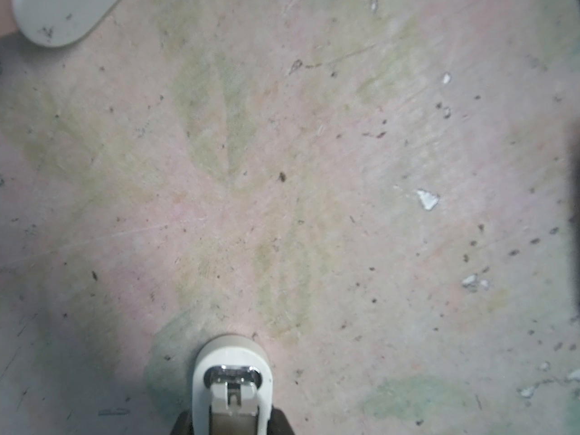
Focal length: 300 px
Operator: How far from the camera would you say the point at [26, 115] is? Spell it out.
Robot: Eight centimetres
Operator: depth of the point at [55, 10]
Spell it out.
Robot: Seven centimetres
Operator: Need to know the nearer one: the point at [329, 78] or the point at [544, 269].
Robot: The point at [329, 78]
